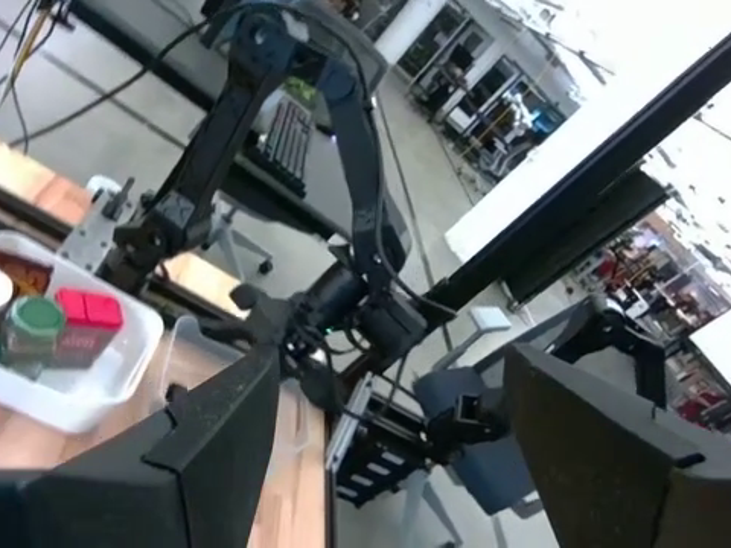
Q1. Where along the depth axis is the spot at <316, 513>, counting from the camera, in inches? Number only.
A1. 25.1

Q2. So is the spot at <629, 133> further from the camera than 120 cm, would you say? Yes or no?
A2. no

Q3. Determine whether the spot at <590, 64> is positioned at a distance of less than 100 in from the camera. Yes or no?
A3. no

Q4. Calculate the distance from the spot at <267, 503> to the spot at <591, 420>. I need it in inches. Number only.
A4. 23.8

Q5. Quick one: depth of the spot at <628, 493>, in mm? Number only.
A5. 67

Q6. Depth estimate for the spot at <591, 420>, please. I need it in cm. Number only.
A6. 7.4

